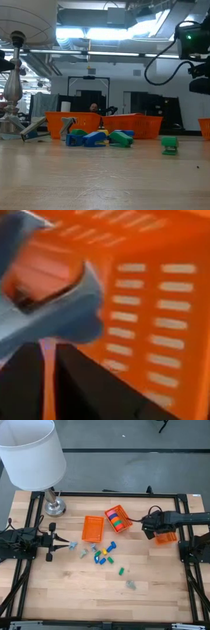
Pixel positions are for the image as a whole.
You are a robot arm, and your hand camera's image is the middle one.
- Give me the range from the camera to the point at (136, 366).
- 7.2 inches
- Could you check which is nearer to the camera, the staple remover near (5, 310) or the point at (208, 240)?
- The staple remover near (5, 310)
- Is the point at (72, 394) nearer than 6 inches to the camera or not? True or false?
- True
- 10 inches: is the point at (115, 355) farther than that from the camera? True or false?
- False
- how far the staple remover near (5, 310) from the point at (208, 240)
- 3.0 inches
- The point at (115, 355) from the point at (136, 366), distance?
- 0.5 inches
